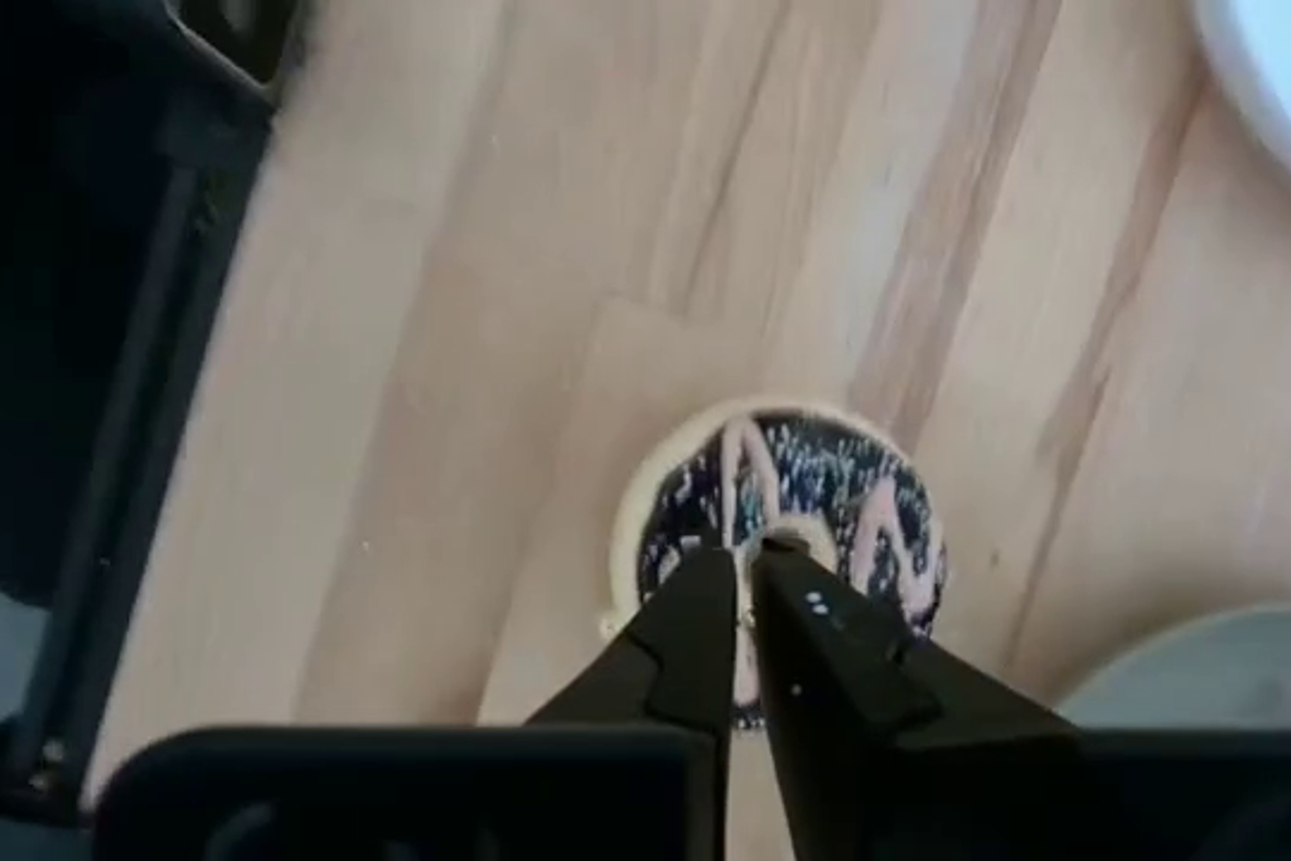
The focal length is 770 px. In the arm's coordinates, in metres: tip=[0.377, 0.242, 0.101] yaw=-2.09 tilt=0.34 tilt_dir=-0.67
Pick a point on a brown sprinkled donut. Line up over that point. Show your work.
Brown sprinkled donut: pixel (785, 517)
Going straight down, the gripper lands at: (698, 507)
Offset right in the image: about 0.021 m
Offset up in the image: about -0.003 m
Image right, in the arm's axes = (cos(yaw), sin(yaw)) = (cos(-2.09), sin(-2.09)) = (-0.496, -0.868)
Image up, in the arm's axes = (-sin(yaw), cos(yaw)) = (0.868, -0.496)
Move = offset right * image right + offset up * image up = 0.021 * (-0.496, -0.868) + (-0.003) * (0.868, -0.496) = (-0.013, -0.017) m
Target = tip + move = (0.377, 0.242) + (-0.013, -0.017) = (0.364, 0.225) m
Length of the move = sqrt((-0.013)^2 + (-0.017)^2) = 0.021 m
Lined up before moving (within 0.02 m)? 0.021 >= 0.02, so no
